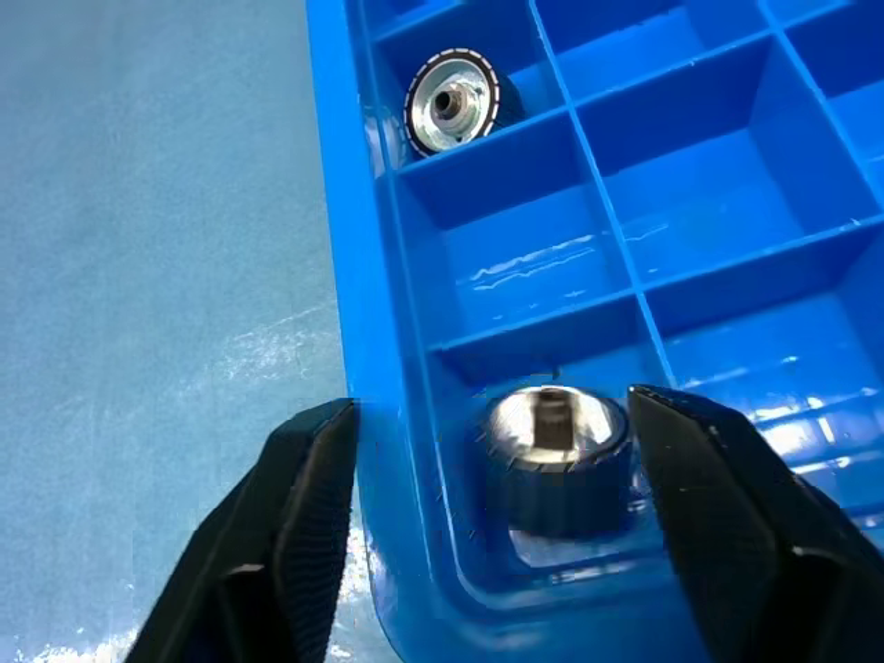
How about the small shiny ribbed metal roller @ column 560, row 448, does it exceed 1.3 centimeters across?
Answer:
yes
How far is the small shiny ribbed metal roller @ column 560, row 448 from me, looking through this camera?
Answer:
10.6 centimeters
